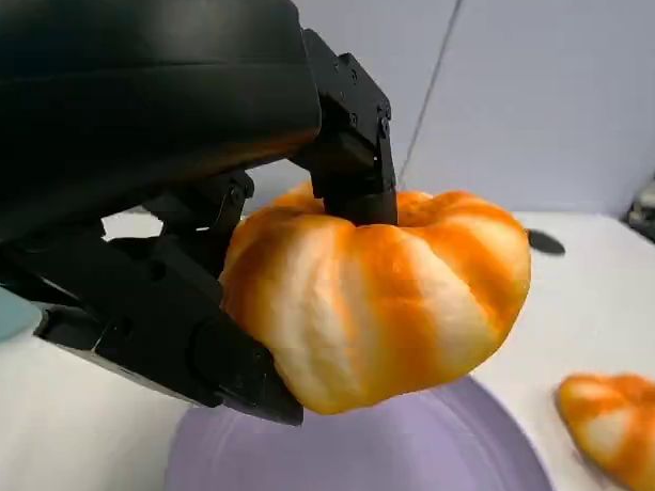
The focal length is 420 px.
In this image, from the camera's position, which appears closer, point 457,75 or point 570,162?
point 457,75

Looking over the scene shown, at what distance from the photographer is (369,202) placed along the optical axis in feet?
0.443

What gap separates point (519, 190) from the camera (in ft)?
1.832

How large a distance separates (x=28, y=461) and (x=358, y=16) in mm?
414

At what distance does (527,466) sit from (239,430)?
165 millimetres

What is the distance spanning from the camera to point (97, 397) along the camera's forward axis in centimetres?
24.7

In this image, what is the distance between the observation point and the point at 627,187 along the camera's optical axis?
59.4 centimetres

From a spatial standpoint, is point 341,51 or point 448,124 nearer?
point 341,51

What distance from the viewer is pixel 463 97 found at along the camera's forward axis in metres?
0.462

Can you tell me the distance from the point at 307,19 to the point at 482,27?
0.177 metres

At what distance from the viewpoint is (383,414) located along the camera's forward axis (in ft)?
0.883

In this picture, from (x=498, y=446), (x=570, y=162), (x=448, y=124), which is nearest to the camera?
(x=498, y=446)

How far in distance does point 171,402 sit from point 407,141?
1.198 ft

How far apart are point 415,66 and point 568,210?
0.336 m

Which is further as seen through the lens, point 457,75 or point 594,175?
point 594,175

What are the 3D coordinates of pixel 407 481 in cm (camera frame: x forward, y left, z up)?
(23.4, -4.5, -13.4)

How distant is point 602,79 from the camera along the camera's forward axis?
0.481 meters

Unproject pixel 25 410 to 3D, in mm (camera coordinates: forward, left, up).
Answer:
(232, 169, -93)

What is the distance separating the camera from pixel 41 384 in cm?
24.7

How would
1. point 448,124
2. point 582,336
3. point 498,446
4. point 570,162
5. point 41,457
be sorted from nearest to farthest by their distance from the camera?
point 41,457 < point 498,446 < point 582,336 < point 448,124 < point 570,162

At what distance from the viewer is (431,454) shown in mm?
251

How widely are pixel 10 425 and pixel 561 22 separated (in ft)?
1.864

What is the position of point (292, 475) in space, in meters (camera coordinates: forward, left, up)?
(0.226, 0.019, -0.125)
